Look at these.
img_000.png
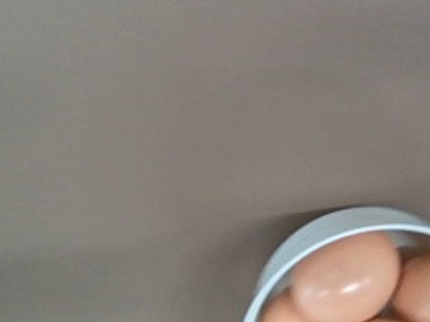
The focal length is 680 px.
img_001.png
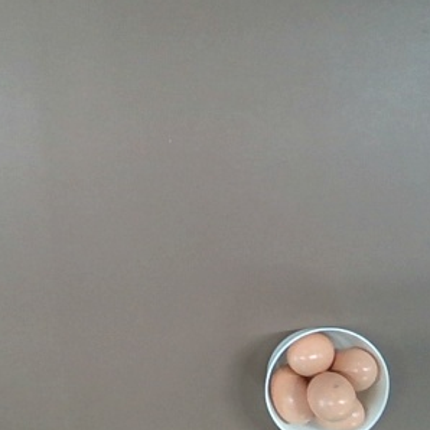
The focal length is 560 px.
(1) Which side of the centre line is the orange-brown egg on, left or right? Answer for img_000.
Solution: right
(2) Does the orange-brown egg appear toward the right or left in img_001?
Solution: right
